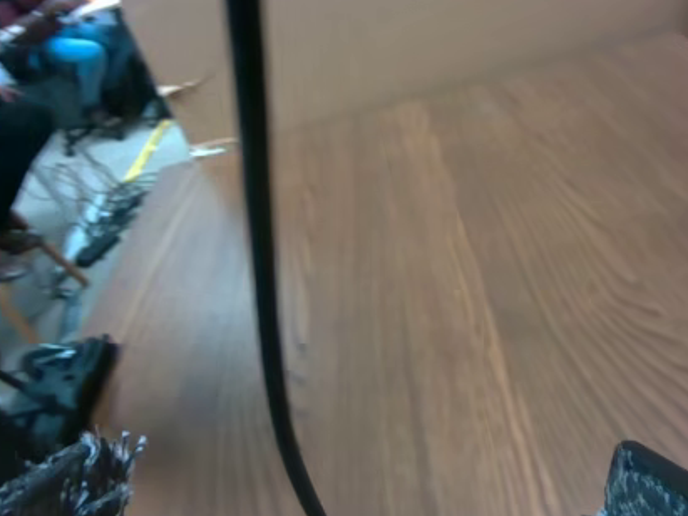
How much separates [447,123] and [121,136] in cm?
328.8

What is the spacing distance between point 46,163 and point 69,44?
67.7 cm

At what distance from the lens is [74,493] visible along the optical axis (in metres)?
0.08

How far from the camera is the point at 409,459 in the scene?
0.37 meters

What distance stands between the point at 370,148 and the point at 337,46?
168 mm

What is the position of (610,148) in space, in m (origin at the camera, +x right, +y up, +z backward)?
(0.295, 0.121, -0.586)

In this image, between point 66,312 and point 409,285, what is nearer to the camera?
point 409,285

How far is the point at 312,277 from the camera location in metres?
0.55

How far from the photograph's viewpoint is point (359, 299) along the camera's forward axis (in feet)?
1.67

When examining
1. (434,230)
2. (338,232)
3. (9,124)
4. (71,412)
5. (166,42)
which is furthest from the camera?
(9,124)

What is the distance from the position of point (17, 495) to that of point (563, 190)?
0.56 m

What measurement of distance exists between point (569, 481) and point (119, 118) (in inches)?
146.57

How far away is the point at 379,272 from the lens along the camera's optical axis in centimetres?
53.2

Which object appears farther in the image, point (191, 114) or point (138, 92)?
point (138, 92)

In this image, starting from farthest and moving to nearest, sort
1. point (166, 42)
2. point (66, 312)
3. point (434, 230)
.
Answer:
point (66, 312)
point (166, 42)
point (434, 230)

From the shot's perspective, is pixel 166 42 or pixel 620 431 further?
pixel 166 42

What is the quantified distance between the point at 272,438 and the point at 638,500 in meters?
0.36

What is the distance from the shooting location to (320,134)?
813mm

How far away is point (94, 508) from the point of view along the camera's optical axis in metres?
0.09

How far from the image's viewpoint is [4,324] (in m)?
2.19

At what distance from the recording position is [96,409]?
0.50 meters

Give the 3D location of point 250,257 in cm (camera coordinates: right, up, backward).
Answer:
(-10.0, 0.1, -59.2)

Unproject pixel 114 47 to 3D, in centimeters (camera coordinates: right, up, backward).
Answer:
(-136.2, 125.3, -331.6)
